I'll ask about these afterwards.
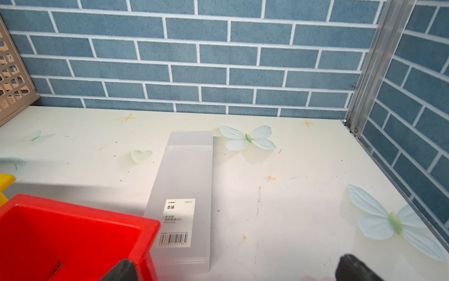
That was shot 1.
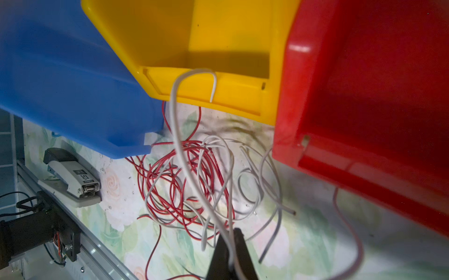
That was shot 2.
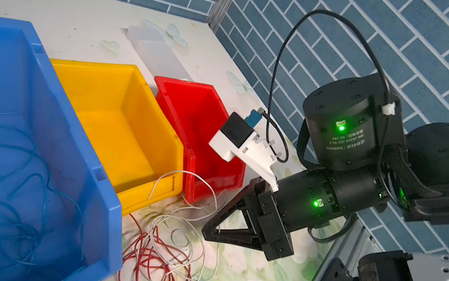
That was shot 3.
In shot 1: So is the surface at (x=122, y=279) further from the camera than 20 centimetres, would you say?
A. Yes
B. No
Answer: B
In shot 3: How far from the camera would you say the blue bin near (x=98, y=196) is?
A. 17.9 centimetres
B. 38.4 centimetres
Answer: A
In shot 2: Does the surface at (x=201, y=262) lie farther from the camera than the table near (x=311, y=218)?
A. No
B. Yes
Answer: B
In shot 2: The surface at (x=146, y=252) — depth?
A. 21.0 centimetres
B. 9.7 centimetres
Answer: A
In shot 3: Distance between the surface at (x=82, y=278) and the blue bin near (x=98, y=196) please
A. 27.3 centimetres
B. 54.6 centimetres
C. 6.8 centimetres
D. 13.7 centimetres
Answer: C
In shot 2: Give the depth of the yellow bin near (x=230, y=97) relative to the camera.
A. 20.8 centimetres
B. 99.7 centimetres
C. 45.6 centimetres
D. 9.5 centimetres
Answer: D
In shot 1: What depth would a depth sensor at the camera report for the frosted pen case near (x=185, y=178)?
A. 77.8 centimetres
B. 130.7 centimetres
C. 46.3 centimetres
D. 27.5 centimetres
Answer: D
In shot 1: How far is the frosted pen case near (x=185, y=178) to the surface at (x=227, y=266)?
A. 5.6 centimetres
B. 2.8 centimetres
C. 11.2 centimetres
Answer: C
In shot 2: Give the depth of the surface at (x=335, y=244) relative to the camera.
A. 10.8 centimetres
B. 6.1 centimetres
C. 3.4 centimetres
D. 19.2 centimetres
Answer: A
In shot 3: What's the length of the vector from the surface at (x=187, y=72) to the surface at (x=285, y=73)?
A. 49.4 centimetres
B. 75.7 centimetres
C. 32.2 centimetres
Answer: C
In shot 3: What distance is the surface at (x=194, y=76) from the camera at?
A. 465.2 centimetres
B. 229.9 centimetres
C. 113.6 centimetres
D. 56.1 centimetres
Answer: D
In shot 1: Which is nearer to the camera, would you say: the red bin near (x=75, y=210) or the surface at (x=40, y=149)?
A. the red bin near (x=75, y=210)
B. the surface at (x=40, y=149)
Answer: A
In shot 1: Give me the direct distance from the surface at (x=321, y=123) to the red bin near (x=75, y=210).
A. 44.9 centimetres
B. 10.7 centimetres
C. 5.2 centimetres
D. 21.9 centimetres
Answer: A
